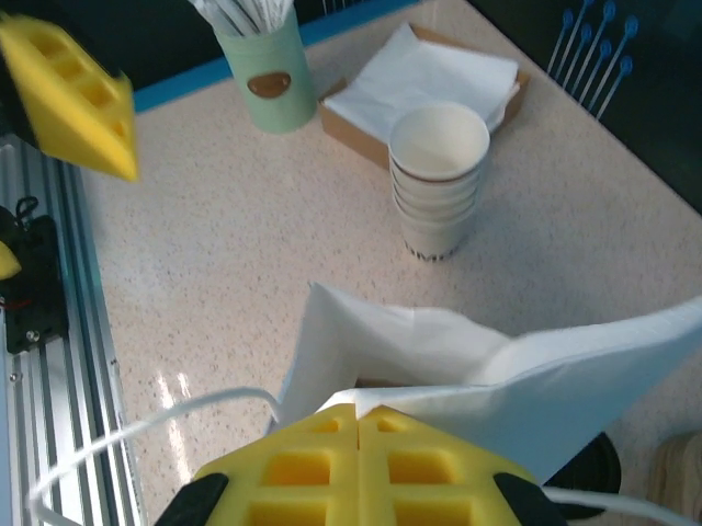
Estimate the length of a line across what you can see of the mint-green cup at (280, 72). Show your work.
Real span ≈ 9.8 cm
Opposite edges: (239, 85), (307, 65)
Apparent span = √((307 − 239)² + (85 − 65)²) = 71 px
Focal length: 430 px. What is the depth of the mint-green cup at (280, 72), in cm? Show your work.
Depth = focal length × real span / apparent span = 430 × 9.8 / 71 = 59.4 cm
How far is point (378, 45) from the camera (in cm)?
71.6
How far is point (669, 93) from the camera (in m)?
0.485
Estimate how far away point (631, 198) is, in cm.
53.0
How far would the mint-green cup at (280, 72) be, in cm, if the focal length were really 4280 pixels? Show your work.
Depth = focal length × real span / apparent span = 4280 × 9.8 / 71 = 590.8 cm
